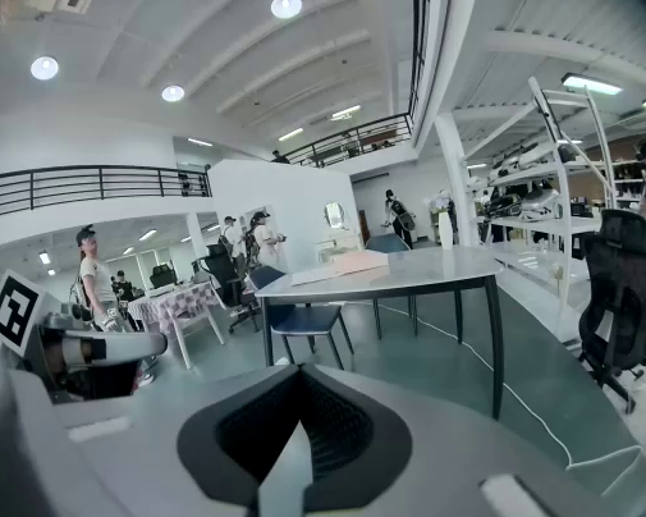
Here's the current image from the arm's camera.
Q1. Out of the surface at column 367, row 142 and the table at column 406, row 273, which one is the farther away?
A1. surface at column 367, row 142

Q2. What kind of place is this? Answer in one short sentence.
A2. It's a large, open indoor workspace with a high ceiling and an upper level.

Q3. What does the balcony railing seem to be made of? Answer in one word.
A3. Metal

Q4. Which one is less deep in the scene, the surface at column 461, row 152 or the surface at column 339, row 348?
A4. surface at column 339, row 348

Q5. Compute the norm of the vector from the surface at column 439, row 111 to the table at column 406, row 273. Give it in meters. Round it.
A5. 3.1

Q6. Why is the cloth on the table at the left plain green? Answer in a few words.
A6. It isn't; it's checkered.

